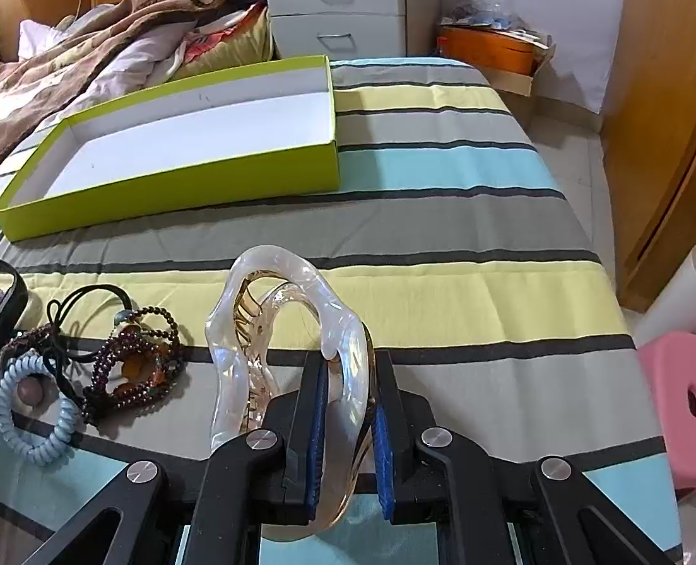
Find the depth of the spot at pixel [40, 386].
14.8 cm.

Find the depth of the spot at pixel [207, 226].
21.4 cm.

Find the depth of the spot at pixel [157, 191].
20.9 cm.

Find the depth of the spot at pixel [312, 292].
12.1 cm.

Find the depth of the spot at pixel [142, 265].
20.0 cm.

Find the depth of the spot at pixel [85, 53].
83.7 cm.

